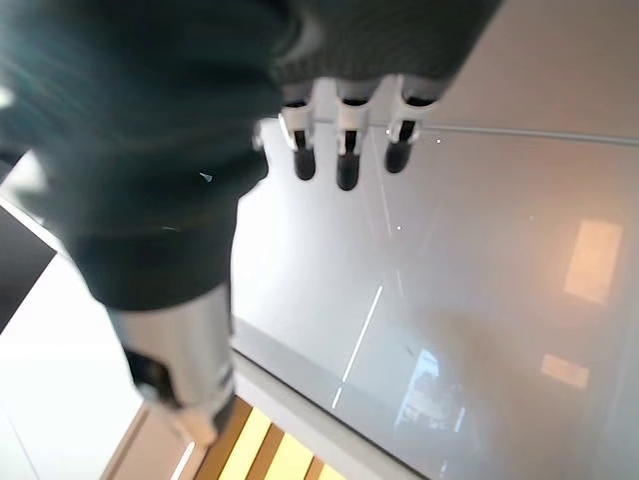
Question: pixel (162,50) vs pixel (628,298), which is further away
Answer: Pixel (628,298).

Question: depth from camera for pixel (70,187)
Answer: ~51 mm.

Question: Estimate the camera's range to pixel (455,28).
Answer: ~64 mm.

Question: Which object lies further away from the lens, pixel (614,431) or pixel (165,237)?
Answer: Pixel (614,431).

Question: What distance separates pixel (362,124) from the camera?
Answer: ~153 mm.

Question: Any idea how far pixel (628,298) is from pixel (614,431)?
Answer: ~125 mm.

Question: How far is pixel (362,124) to pixel (165,237)?
Answer: ~125 mm.

